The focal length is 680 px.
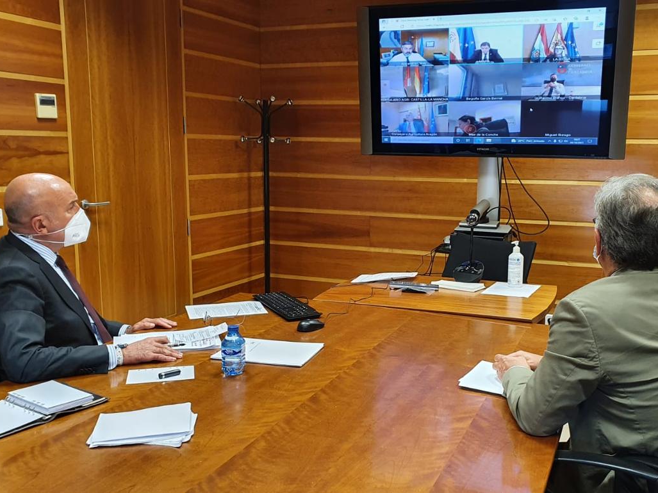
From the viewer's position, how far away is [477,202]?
158 inches

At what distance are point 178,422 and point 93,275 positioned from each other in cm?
259

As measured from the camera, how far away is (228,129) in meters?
4.92

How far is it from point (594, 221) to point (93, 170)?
118 inches

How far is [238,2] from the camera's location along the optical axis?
16.3 ft

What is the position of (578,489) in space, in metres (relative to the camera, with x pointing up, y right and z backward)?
(-0.63, 0.64, -1.73)

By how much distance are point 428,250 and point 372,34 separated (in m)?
1.62

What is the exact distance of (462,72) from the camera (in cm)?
382

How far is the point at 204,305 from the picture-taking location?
2779mm

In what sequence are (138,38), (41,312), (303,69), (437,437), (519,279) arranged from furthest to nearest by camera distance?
(303,69)
(138,38)
(519,279)
(41,312)
(437,437)

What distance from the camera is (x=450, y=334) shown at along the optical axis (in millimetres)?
2387

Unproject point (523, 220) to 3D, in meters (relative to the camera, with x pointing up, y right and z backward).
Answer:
(0.18, 1.31, -4.55)

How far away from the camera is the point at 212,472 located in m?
1.42

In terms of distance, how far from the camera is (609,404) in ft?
5.38

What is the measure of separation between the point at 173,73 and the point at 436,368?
3.12 meters

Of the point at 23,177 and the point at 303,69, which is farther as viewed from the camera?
the point at 303,69

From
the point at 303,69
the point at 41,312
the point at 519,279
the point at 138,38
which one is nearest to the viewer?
the point at 41,312

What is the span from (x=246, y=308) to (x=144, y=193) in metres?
1.88

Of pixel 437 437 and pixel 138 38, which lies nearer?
pixel 437 437

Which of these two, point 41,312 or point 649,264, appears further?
point 41,312

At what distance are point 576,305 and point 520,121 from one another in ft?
7.65

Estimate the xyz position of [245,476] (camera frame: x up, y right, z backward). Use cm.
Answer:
(-48, -17, -141)

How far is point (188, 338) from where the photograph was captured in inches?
90.5
